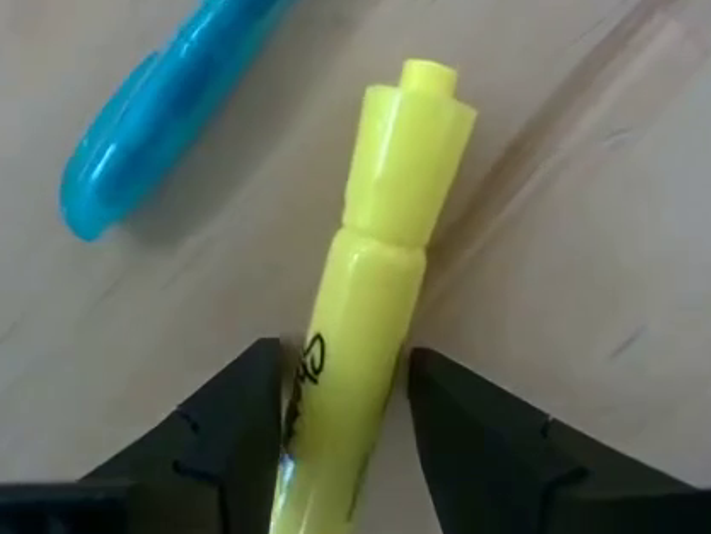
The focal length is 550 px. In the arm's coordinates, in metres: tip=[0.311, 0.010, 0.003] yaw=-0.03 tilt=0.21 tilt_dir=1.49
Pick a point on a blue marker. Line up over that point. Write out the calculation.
Blue marker: pixel (157, 116)
Going straight down, the gripper lands at: (349, 370)
Offset right in the picture ≈ -0.031 m
Offset up in the picture ≈ 0.046 m
Picture right, in the arm's axes = (cos(yaw), sin(yaw)) = (cos(-0.03), sin(-0.03)) = (1.000, -0.030)
Picture up, in the arm's axes = (-sin(yaw), cos(yaw)) = (0.030, 1.000)
Move = offset right · picture right + offset up · picture up = -0.031 · (1.000, -0.030) + 0.046 · (0.030, 1.000) = (-0.030, 0.047) m
Target = tip + move = (0.311, 0.010) + (-0.030, 0.047) = (0.281, 0.057) m
Distance to move = √((-0.030)² + 0.047²) = 0.056 m
Lined up already (within 0.02 m)? 0.056 ≥ 0.02, so no
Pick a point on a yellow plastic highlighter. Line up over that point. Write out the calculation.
Yellow plastic highlighter: pixel (370, 287)
Going straight down, the gripper lands at: (349, 370)
Offset right in the picture ≈ 0.000 m
Offset up in the picture ≈ 0.021 m
Picture right, in the arm's axes = (cos(yaw), sin(yaw)) = (cos(-0.03), sin(-0.03)) = (1.000, -0.030)
Picture up, in the arm's axes = (-sin(yaw), cos(yaw)) = (0.030, 1.000)
Move = offset right · picture right + offset up · picture up = 0.000 · (1.000, -0.030) + 0.021 · (0.030, 1.000) = (0.001, 0.021) m
Target = tip + move = (0.311, 0.010) + (0.001, 0.021) = (0.312, 0.031) m
Distance to move = √(0.001² + 0.021²) = 0.021 m
Lined up already (within 0.02 m)? 0.021 ≥ 0.02, so no
